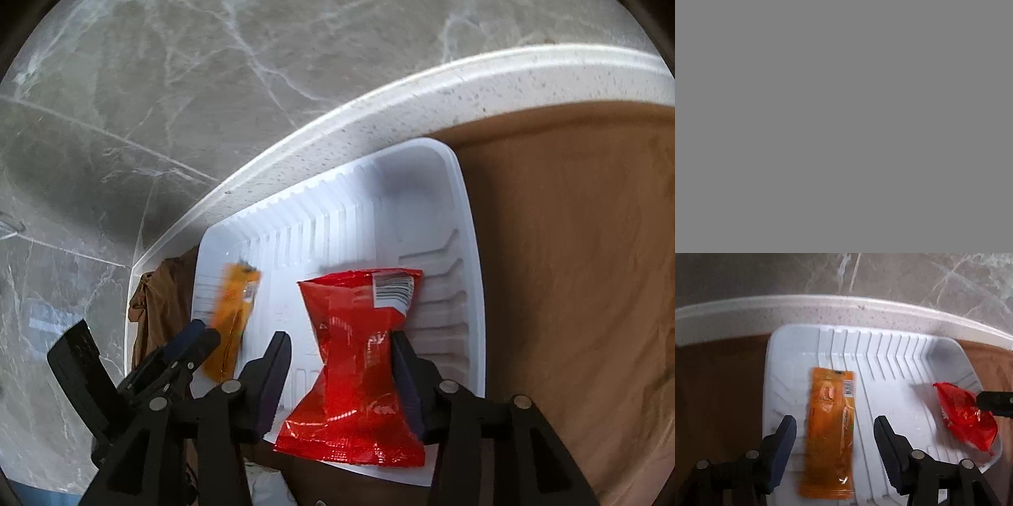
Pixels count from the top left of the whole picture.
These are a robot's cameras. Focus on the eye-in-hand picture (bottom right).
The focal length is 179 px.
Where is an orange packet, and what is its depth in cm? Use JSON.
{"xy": [830, 435], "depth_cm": 14.4}
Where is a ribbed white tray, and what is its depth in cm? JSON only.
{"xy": [897, 351], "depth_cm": 21.9}
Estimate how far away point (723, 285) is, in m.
0.13
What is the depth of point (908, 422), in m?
0.17
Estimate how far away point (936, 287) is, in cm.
18.0
